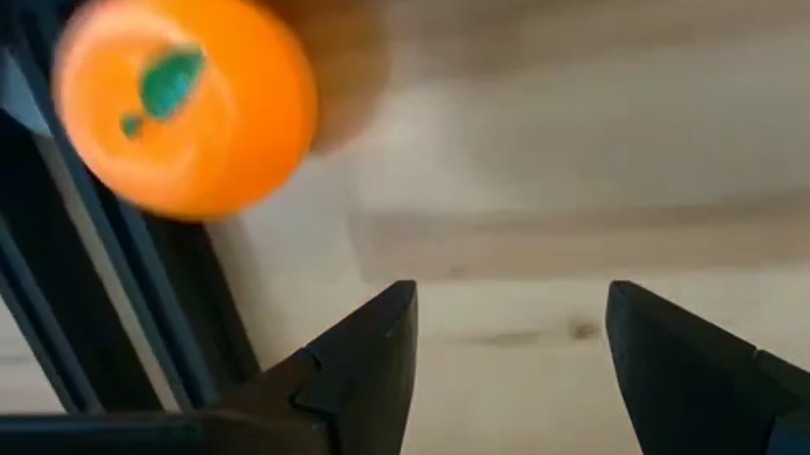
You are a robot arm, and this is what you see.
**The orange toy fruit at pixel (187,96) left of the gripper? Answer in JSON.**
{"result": true}

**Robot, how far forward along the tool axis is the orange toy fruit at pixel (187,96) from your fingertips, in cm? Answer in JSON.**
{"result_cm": 0.7}

